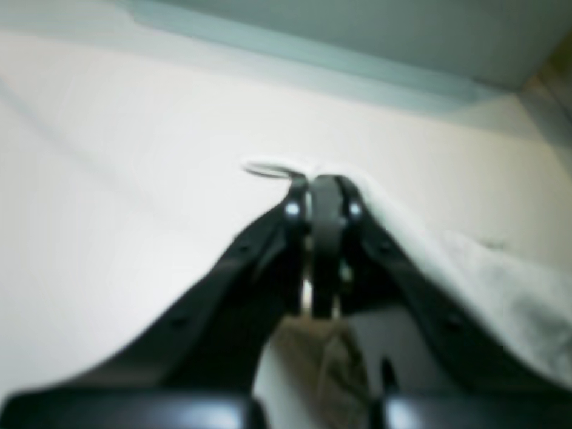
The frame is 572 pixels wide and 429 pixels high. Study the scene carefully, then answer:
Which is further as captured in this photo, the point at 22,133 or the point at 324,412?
the point at 22,133

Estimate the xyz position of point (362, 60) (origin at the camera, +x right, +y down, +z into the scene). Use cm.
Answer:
(12.3, -24.4, 51.8)

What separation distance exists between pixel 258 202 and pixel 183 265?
0.302ft

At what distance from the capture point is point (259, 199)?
33.1cm

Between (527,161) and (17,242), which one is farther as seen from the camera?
(527,161)

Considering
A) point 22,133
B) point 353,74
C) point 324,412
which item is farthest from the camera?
point 353,74

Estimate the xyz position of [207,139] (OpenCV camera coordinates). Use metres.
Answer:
(-0.082, -0.080, 0.362)

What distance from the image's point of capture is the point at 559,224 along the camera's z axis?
387 mm

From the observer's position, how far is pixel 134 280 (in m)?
0.270

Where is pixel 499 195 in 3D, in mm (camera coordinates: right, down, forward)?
(272, -24, 396)

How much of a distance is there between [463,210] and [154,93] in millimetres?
379

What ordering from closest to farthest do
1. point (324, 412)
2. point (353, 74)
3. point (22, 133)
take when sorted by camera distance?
point (324, 412), point (22, 133), point (353, 74)

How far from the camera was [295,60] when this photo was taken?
0.476 m

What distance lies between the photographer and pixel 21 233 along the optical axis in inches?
10.90

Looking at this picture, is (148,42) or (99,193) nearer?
(99,193)

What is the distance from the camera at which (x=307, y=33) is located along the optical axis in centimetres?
51.6

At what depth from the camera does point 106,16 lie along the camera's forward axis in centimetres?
45.6

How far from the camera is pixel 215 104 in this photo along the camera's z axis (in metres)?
0.395

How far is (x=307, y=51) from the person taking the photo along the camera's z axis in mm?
499

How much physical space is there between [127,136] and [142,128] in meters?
0.018

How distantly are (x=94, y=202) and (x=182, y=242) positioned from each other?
0.084m

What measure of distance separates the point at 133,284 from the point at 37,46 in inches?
12.73

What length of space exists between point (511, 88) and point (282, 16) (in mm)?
425
